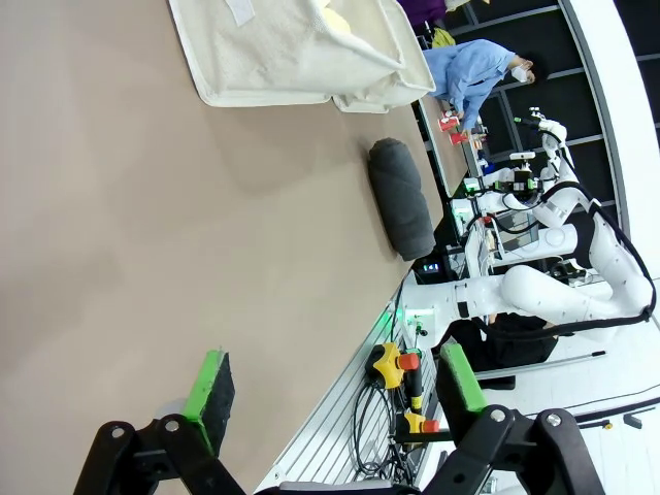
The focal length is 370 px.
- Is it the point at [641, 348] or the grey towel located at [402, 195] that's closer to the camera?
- the grey towel located at [402, 195]
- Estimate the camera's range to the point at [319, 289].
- 42.7 centimetres
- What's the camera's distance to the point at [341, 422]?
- 67.1 centimetres
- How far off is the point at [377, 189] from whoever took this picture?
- 62.4 centimetres
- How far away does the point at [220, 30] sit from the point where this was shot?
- 28.0 centimetres
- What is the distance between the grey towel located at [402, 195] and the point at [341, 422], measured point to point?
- 43.8 centimetres
